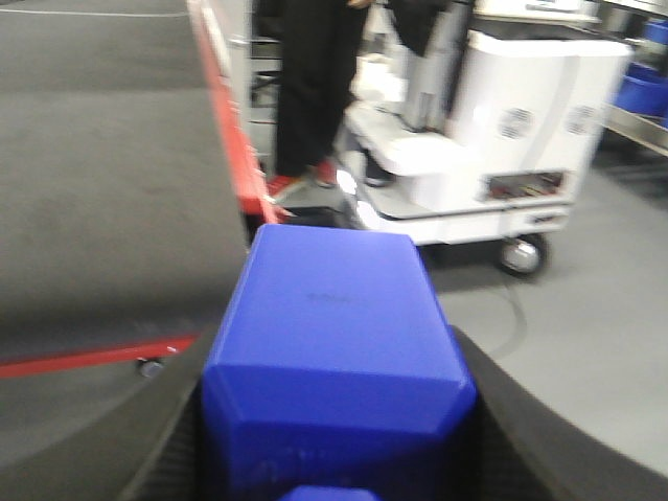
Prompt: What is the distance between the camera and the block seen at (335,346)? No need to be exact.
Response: Maybe 0.1 metres.

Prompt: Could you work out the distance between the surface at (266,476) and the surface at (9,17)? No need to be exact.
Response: approx 1.7 metres

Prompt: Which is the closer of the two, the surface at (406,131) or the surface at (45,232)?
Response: The surface at (45,232).

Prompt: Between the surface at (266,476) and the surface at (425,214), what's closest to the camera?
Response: That's the surface at (266,476).

